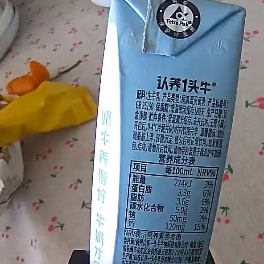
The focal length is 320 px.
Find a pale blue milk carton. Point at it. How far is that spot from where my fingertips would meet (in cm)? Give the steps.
Where the fingertips would meet: at (142, 255), depth ≈ 12.9 cm
Pale blue milk carton: at (167, 154), depth ≈ 8.6 cm
Forward = object depth − fingertip depth = 8.6 − 12.9 = -4.3 cm
Right of the fingertips ≈ 0.6 cm
Down from the fingertips ≈ -4.0 cm
Total distance = √(forward² + right² + down²) = √((-4.3)² + 0.6² + (-4.0)²) = 5.9 cm
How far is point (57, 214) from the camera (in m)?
0.23
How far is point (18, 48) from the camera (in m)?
0.41
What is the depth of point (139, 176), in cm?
8.8
